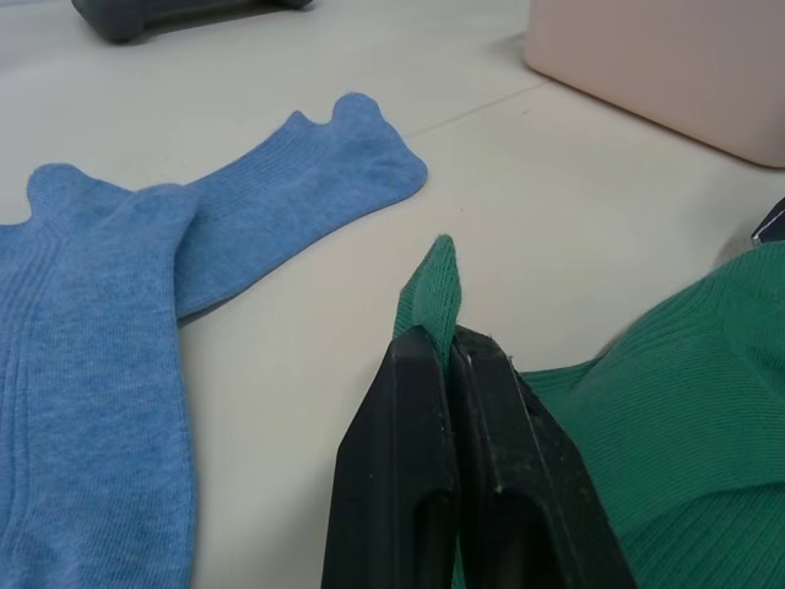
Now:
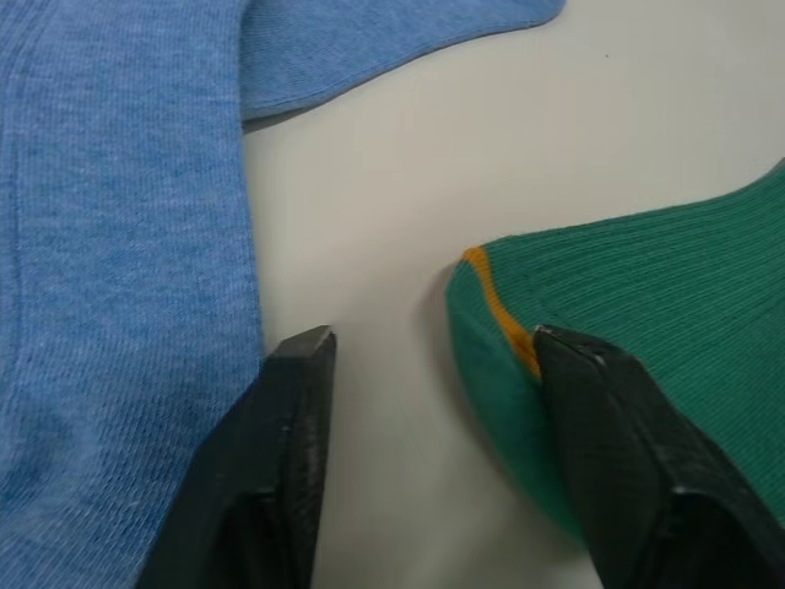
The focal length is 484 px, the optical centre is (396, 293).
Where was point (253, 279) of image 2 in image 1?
[186, 429]
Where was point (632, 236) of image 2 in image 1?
hidden
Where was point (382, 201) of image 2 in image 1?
[287, 356]
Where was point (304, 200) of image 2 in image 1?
[229, 365]
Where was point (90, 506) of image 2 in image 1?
out of view
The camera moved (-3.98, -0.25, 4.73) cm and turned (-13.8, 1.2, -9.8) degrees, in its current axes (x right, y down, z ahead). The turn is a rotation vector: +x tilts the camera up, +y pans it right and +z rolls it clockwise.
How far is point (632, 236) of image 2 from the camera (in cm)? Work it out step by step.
Match in image 1: hidden, so can't triangulate
Depth ≈ 12.9 cm
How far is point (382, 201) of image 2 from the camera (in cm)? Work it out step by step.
Match in image 1: (287, 356)
Lens distortion: small
Without the rotation = (287, 356) rotated by (13.8, -1.2, 9.8) degrees = (277, 219)
Shift in x = 277 − 382 = -105 px
Pixels from centre = 277 − 396 = -119 px
Depth = (focal length × move right − pixels from centre × move ahead) / shift = (484 × (-3.98) − (-119) × 4.73) / (-105) = (-1926.32 − (-562.87)) / (-105) = -1363.45 / (-105) = 13.0 cm
